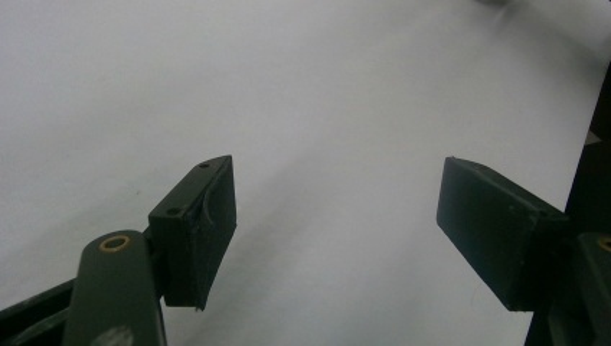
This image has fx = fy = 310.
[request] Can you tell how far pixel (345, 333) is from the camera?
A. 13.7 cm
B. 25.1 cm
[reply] A.
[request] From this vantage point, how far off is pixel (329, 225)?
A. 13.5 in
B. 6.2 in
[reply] B.
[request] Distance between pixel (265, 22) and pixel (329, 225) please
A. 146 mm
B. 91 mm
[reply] A.
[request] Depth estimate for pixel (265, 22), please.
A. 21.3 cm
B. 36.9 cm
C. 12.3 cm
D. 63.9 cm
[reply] A.
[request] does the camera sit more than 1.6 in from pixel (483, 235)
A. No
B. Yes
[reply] B.
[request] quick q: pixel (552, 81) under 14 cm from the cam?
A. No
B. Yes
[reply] A.
